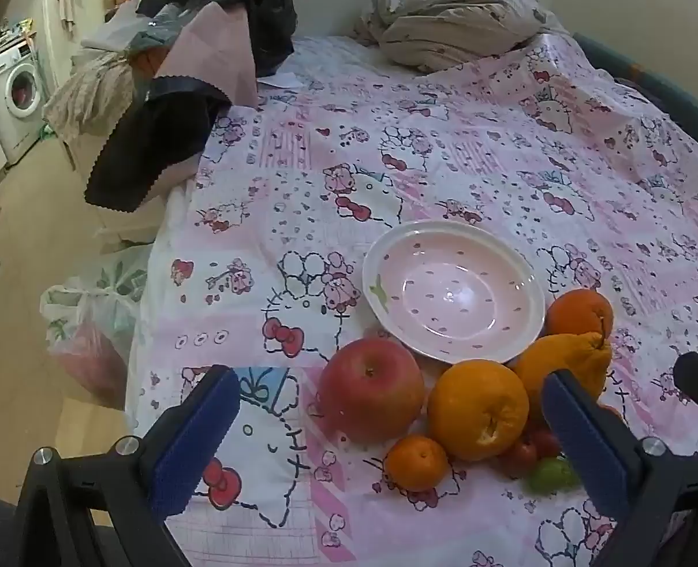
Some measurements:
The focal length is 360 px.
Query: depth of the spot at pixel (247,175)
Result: 48.6 cm
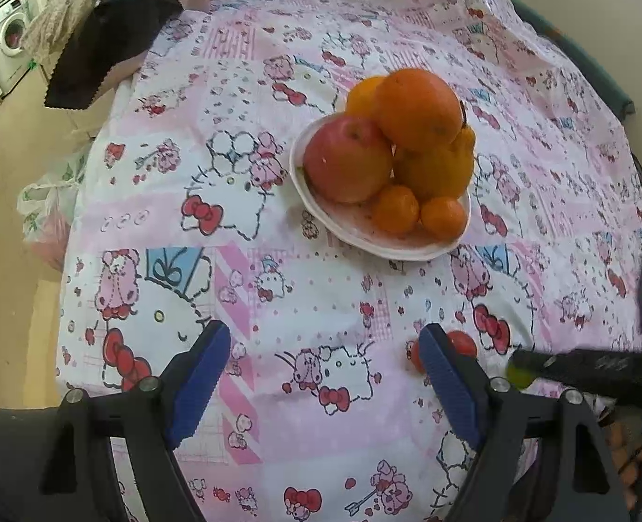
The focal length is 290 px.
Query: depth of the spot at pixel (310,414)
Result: 18.7 cm
